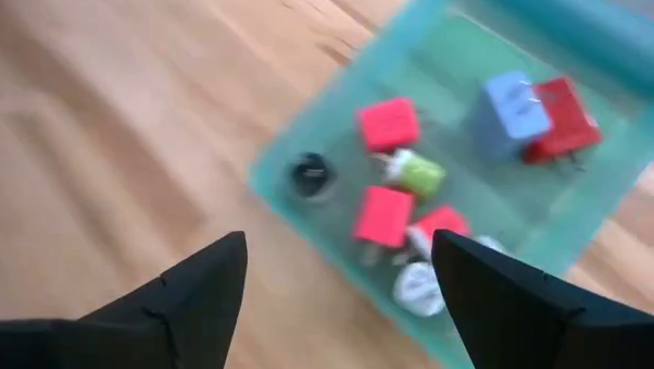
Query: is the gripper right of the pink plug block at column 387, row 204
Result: no
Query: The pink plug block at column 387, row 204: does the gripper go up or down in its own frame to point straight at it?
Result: down
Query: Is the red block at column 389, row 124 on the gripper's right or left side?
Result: right
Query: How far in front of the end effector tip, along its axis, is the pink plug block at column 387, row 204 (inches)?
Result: 5.0
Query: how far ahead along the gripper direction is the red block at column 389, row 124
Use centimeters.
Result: 15.4
